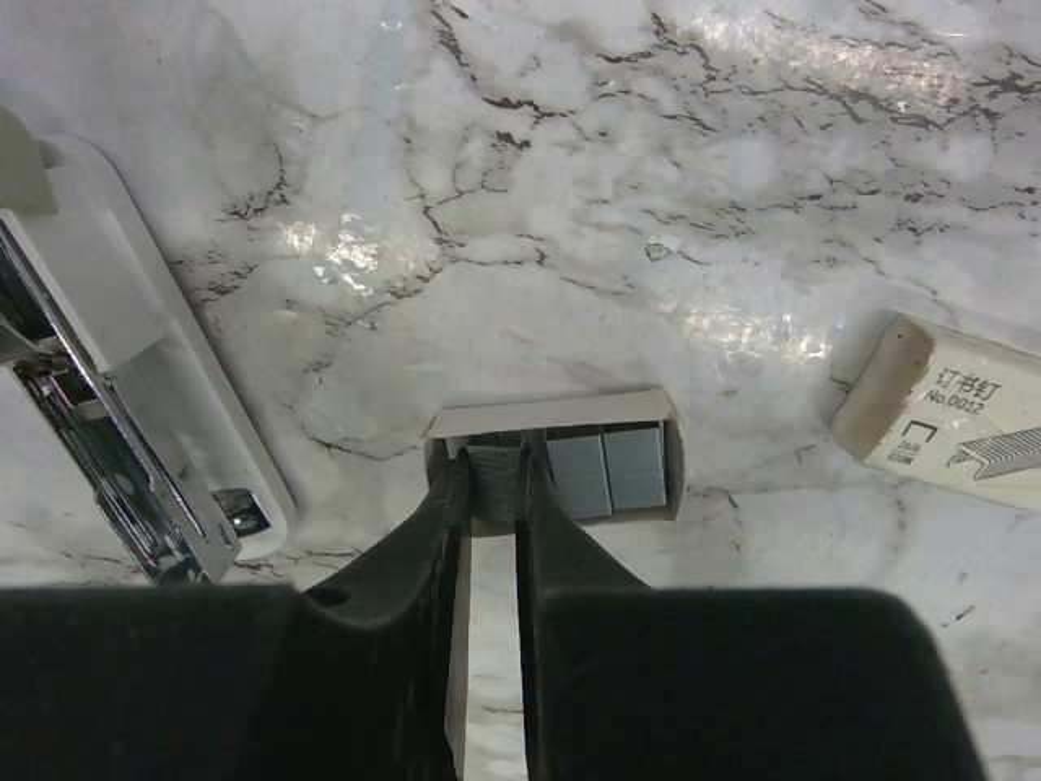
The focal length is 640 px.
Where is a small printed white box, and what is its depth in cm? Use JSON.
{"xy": [960, 415], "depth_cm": 12.9}
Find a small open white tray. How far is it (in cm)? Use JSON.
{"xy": [550, 415], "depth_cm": 14.4}
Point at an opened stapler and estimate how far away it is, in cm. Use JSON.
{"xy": [114, 399], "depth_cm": 12.4}
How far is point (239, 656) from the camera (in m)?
0.03
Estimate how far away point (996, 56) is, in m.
0.12
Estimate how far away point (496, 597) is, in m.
0.18
